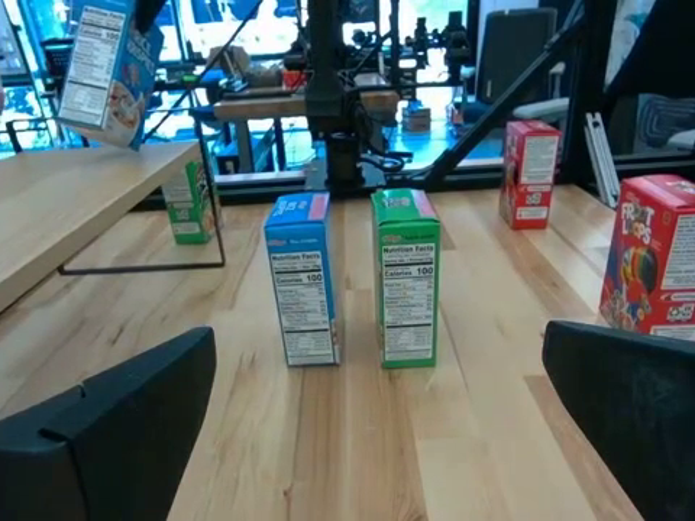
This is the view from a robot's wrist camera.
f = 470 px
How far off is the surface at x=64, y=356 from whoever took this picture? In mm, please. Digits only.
427
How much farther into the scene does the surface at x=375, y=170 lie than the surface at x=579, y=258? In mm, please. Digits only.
294
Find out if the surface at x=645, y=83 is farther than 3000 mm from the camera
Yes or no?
No
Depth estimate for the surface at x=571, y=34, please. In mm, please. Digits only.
708
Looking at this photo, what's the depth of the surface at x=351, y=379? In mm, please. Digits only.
377
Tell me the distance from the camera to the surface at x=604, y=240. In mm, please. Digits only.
580
